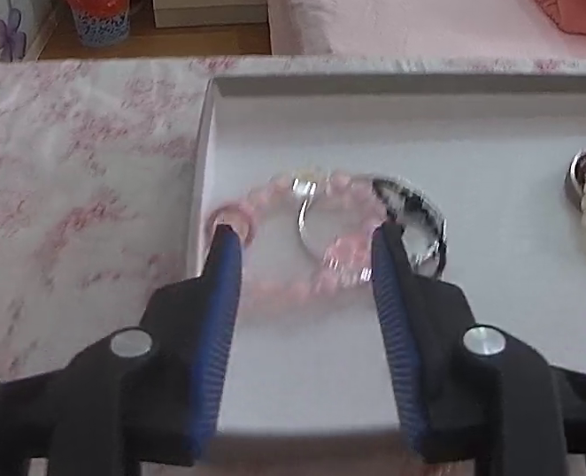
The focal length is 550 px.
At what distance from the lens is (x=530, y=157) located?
302mm

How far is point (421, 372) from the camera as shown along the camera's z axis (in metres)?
0.081

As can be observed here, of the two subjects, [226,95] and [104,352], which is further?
[226,95]

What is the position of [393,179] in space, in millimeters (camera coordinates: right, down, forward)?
(54, -31, 290)

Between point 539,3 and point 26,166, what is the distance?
1274mm

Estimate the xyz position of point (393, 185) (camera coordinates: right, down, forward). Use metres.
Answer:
(0.052, -0.026, 0.276)

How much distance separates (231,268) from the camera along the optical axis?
112 mm

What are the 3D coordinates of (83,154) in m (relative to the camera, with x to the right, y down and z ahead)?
(-0.123, -0.045, 0.301)

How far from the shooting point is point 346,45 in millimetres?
989

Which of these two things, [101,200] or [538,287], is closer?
[538,287]

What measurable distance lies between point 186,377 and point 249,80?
0.809ft

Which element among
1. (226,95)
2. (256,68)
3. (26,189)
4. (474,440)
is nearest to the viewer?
(474,440)

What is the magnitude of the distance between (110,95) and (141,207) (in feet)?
0.367

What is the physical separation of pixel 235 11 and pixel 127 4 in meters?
0.399

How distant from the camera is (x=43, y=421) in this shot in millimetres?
73

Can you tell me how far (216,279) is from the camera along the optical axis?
0.103 metres

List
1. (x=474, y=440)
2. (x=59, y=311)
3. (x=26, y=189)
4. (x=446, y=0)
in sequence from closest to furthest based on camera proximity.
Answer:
(x=474, y=440) < (x=59, y=311) < (x=26, y=189) < (x=446, y=0)

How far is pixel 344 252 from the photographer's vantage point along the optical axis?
0.791 ft

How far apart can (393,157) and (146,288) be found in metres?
0.153

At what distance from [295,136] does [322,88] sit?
1.29 inches

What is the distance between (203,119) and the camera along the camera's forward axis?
27.2 centimetres

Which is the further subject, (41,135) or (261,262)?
(41,135)

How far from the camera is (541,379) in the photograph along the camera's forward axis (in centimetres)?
7.2
